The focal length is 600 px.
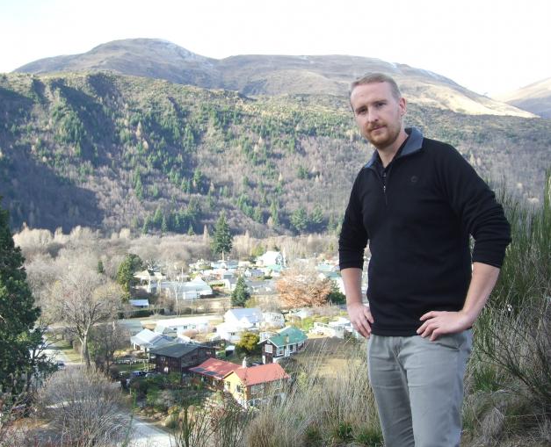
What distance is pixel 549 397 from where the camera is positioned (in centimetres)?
260

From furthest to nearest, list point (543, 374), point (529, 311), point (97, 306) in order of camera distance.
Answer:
point (97, 306) > point (529, 311) > point (543, 374)

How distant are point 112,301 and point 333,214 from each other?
171 feet

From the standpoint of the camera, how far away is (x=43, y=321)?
20.5 metres

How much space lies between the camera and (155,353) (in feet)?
59.7

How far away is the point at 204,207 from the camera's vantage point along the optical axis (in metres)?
79.2

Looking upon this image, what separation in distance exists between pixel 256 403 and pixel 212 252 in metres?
50.3

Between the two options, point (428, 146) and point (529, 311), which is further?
point (529, 311)

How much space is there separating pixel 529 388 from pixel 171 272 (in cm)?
3888

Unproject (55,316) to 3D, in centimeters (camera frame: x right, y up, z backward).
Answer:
(-804, -341, -2180)

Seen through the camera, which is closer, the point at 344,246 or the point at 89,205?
the point at 344,246

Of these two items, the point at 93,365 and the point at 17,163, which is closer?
the point at 93,365

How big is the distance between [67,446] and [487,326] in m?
2.04

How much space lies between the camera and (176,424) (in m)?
2.25

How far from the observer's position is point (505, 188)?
4.92 meters

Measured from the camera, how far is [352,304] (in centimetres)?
200

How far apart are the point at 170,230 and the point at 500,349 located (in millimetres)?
67290

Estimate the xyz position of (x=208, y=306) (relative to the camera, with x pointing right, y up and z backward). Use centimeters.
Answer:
(-354, -438, -3153)

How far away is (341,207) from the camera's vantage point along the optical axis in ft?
254

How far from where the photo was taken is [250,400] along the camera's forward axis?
10.7 ft

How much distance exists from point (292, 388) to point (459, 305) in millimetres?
1732

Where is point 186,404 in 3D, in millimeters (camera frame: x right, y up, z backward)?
(-358, -729, -2398)

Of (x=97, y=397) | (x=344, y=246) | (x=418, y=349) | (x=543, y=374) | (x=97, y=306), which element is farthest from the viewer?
(x=97, y=306)
